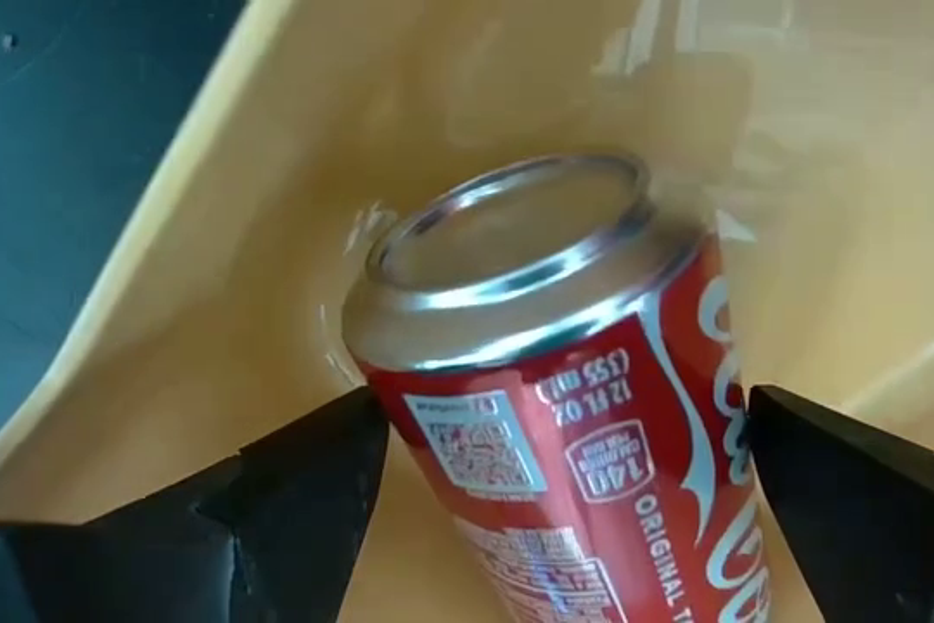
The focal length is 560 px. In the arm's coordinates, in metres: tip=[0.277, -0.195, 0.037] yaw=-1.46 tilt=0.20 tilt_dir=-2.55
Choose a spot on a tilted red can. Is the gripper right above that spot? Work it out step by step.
Tilted red can: pixel (556, 346)
Going straight down, the gripper lands at: (566, 408)
Gap right in the image ≈ -0.006 m
Gap up in the image ≈ 0.029 m
Image right, in the arm's axes = (cos(yaw), sin(yaw)) = (cos(-1.46), sin(-1.46)) = (0.111, -0.994)
Image up, in the arm's axes = (-sin(yaw), cos(yaw)) = (0.994, 0.111)
Move = gap right × image right + gap up × image up = -0.006 × (0.111, -0.994) + 0.029 × (0.994, 0.111) = (0.028, 0.009) m
Target = tip + move = (0.277, -0.195) + (0.028, 0.009) = (0.305, -0.186) m
Length of the move = √(0.028² + 0.009²) = 0.029 m
Lined up (within 0.02 m)? 0.029 ≥ 0.02, so no
